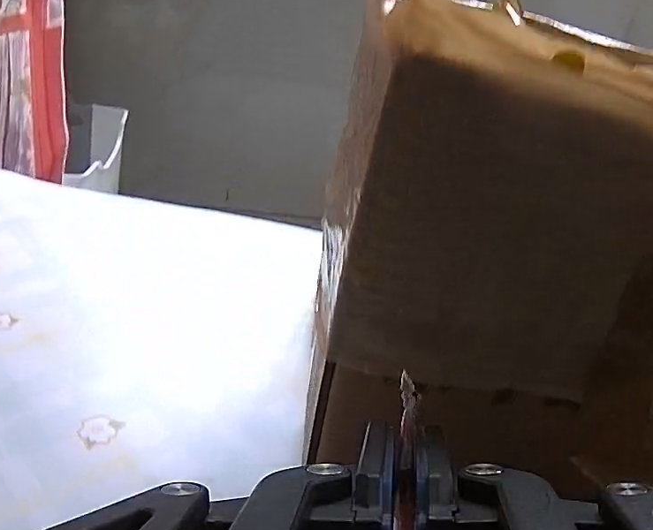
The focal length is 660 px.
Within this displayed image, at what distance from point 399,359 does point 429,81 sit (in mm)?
101

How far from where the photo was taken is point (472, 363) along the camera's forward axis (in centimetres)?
23.5

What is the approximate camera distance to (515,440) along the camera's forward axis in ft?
0.83

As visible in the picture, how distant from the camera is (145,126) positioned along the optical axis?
1.51m

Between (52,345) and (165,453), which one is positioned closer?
(165,453)

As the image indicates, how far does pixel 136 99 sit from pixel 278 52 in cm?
34.8

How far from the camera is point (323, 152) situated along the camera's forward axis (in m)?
1.59

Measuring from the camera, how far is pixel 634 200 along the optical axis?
0.20 metres

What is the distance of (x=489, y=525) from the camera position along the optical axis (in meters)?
0.09

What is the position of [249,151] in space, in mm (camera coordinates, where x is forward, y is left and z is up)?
(1574, 187, 272)

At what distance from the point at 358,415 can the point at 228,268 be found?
0.24 m

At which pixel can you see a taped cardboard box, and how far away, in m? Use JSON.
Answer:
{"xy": [634, 252], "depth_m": 0.207}

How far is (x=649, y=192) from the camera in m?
0.19

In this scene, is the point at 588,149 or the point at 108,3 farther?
the point at 108,3

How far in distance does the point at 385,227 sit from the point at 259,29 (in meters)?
1.32

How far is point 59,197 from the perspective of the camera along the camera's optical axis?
52.3 cm

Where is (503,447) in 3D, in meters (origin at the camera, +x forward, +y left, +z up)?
(0.256, -0.071, -0.075)
